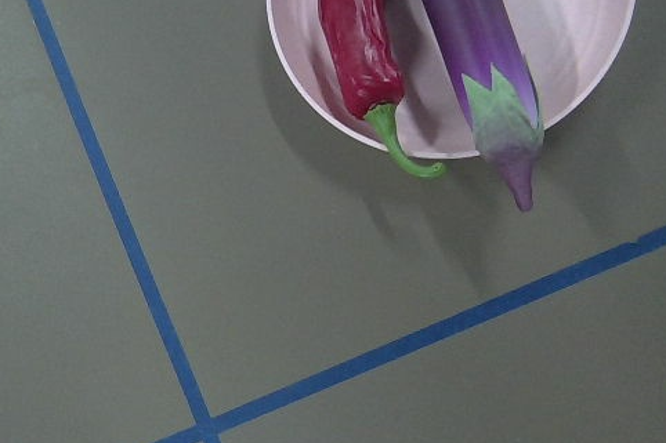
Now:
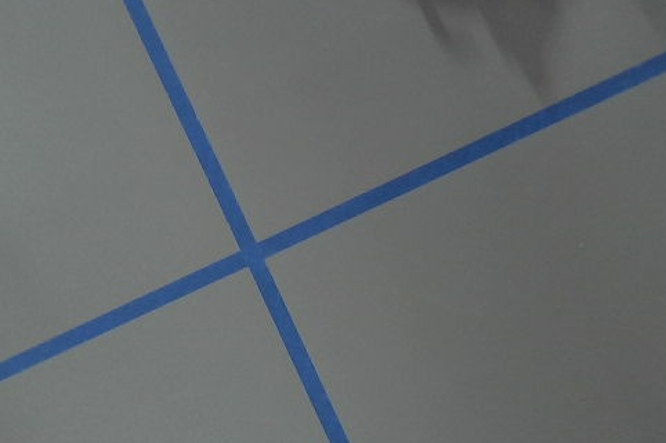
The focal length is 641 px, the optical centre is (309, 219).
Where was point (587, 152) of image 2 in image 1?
[526, 348]
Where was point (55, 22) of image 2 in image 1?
[43, 207]
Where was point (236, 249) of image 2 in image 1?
[192, 423]
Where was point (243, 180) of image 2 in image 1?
[201, 358]
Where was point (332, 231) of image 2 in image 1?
[281, 411]
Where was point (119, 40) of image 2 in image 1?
[96, 225]
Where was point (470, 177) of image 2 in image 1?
[412, 366]
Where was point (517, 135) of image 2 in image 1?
[457, 328]
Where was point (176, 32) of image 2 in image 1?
[146, 219]
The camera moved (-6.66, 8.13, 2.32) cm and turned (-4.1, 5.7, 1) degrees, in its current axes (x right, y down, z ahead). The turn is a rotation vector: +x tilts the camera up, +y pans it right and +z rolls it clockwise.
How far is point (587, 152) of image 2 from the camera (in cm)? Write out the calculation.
Same point in image 1: (526, 348)
Lens distortion: small
With the camera's turn undone = (526, 348) rotated by (4.1, -5.7, -1) degrees = (457, 295)
Shift in y = 295 - 152 = 143 px
Pixels from centre = 295 - 219 = 76 px
Depth = (focal length × move down - pixels from centre × move ahead) / shift = (641 × 8.13 - 76 × 2.32) / 143 = (5211.33 - 176.32) / 143 = 5035.01 / 143 = 35.2 cm
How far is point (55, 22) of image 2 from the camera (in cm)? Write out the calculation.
Same point in image 1: (43, 207)
Lens distortion: small
With the camera's turn undone = (43, 207) rotated by (4.1, -5.7, -1) degrees = (-37, 165)
Shift in y = 165 - 22 = 143 px
Pixels from centre = 165 - 219 = -54 px
Depth = (focal length × move down - pixels from centre × move ahead) / shift = (641 × 8.13 - (-54) × 2.32) / 143 = (5211.33 - (-125.28)) / 143 = 5336.61 / 143 = 37.3 cm
